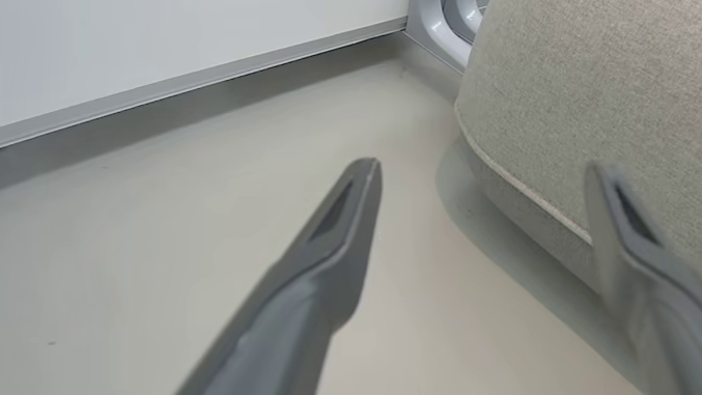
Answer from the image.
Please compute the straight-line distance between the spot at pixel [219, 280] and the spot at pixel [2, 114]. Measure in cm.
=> about 21.6 centimetres
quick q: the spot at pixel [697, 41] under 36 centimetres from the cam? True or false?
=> true
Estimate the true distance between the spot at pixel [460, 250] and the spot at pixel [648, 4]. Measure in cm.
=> about 30.1 centimetres
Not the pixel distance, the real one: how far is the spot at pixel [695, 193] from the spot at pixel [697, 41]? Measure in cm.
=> about 9.8 centimetres
